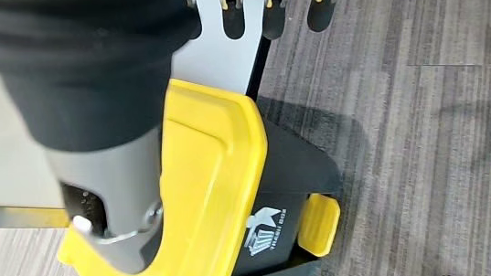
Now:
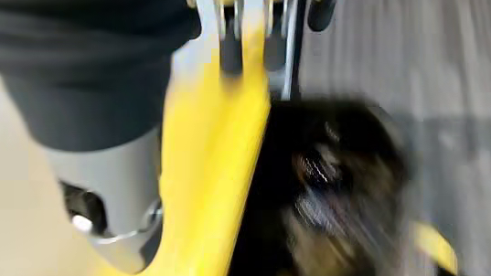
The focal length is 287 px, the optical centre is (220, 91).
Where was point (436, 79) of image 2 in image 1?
[375, 99]
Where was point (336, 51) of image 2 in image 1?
[300, 62]
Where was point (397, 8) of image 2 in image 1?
[356, 29]
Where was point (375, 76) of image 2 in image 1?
[327, 89]
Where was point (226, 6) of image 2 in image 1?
on the gripper
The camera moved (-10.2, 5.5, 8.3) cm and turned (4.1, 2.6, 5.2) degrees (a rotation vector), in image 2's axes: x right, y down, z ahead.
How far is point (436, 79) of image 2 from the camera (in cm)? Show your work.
In image 1: (375, 99)
Lens distortion: small
Corrected for the turn = (375, 99) rotated by (-4.1, -2.6, -5.2) degrees = (360, 106)
Shift in x = 360 − 436 = -76 px
Pixels from centre = 360 − 220 = 140 px
Depth = (focal length × move right − pixels from centre × move ahead) ÷ shift = (287 × (-10.2) − 140 × 8.3) ÷ (-76) = (-2927.4 − 1162) ÷ (-76) = -4089.4 ÷ (-76) = 53.8 cm
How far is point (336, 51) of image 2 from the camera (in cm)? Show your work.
In image 1: (300, 62)
Lens distortion: small
Corrected for the turn = (300, 62) rotated by (-4.1, -2.6, -5.2) degrees = (284, 76)
Shift in x = 284 − 336 = -52 px
Pixels from centre = 284 − 220 = 64 px
Depth = (focal length × move right − pixels from centre × move ahead) ÷ shift = (287 × (-10.2) − 64 × 8.3) ÷ (-52) = (-2927.4 − 531.2) ÷ (-52) = -3458.6 ÷ (-52) = 66.5 cm
